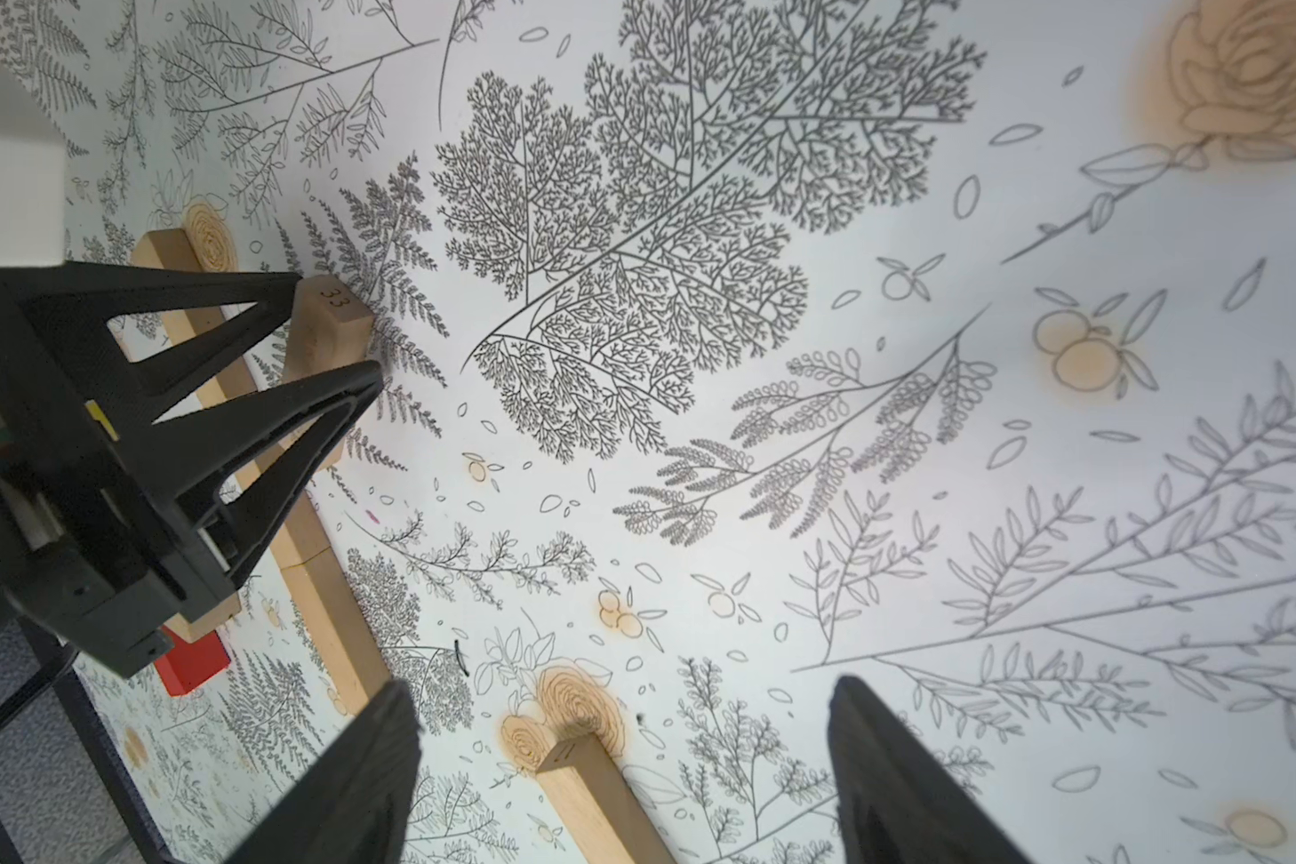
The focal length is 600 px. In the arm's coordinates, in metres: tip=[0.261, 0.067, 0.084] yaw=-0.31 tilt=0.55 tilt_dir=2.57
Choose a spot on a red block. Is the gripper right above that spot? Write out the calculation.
Red block: at (191, 660)
Spot straight below the gripper: (768, 489)
Gap right in the picture ~ -0.344 m
Gap up in the picture ~ -0.205 m
Picture right, in the arm's axes = (cos(yaw), sin(yaw)) = (cos(-0.31), sin(-0.31)) = (0.952, -0.305)
Picture up, in the arm's axes = (-sin(yaw), cos(yaw)) = (0.305, 0.952)
Move = gap right * picture right + gap up * picture up = -0.344 * (0.952, -0.305) + (-0.205) * (0.305, 0.952) = (-0.390, -0.090) m
New position = tip + move = (0.261, 0.067) + (-0.390, -0.090) = (-0.129, -0.023) m
Length of the move = sqrt((-0.390)**2 + (-0.090)**2) = 0.400 m
Lined up (within 0.02 m)? 0.400 >= 0.02, so no
